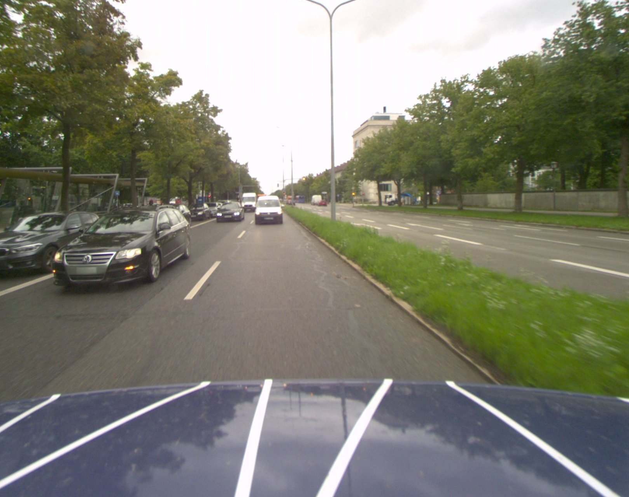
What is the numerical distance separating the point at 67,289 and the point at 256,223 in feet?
61.7

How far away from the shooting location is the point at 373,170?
5404 cm

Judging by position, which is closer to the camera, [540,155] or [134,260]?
[134,260]

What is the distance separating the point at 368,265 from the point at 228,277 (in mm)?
2987

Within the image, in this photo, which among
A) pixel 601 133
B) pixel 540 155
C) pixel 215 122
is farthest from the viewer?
pixel 215 122

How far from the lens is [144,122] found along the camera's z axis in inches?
780

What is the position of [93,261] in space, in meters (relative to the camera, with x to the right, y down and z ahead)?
(-3.75, 0.24, 5.63)

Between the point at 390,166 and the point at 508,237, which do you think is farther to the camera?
the point at 390,166

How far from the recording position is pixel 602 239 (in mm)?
15433

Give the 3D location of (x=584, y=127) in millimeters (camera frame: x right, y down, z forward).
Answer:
(16969, -7808, 24193)

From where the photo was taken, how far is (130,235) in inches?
315

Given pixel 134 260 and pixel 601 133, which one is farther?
pixel 601 133

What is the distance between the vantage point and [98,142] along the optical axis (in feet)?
58.2

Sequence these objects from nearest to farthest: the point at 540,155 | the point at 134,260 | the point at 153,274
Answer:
the point at 134,260, the point at 153,274, the point at 540,155

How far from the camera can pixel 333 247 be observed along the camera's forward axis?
35.0ft

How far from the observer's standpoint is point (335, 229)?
13807mm

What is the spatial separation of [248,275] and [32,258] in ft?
15.5

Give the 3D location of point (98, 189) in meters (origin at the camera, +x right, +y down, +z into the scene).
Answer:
(-21.94, -5.79, 32.82)

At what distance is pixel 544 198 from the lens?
41.9m

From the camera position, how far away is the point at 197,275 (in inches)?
306

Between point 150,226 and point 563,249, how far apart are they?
12267 millimetres

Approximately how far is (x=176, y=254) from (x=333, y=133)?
9.62m

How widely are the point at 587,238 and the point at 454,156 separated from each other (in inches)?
808
